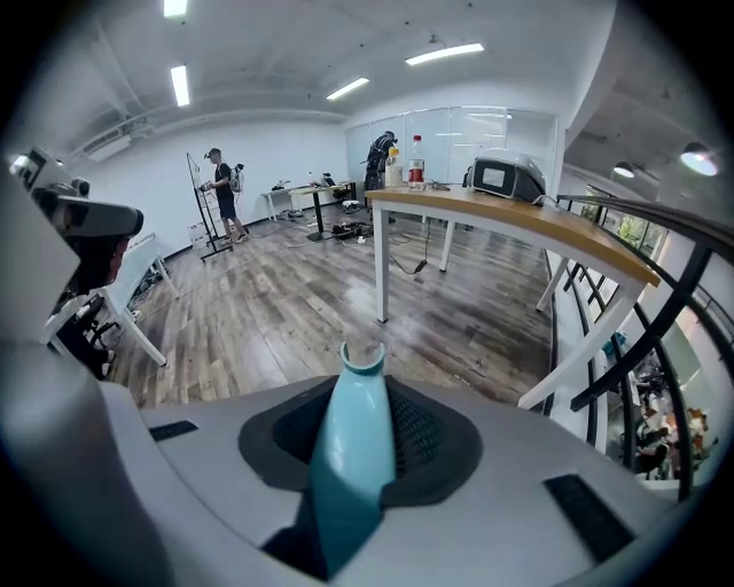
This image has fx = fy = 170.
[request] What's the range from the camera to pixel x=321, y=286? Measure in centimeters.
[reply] about 151 cm
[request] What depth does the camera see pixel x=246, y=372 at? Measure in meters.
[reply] about 0.83 m
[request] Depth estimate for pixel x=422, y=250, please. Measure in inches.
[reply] about 82 in
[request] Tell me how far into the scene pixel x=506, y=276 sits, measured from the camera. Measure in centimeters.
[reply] about 152 cm
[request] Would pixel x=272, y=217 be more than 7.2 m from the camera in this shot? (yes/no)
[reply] no
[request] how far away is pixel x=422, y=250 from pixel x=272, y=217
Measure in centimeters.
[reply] about 440 cm
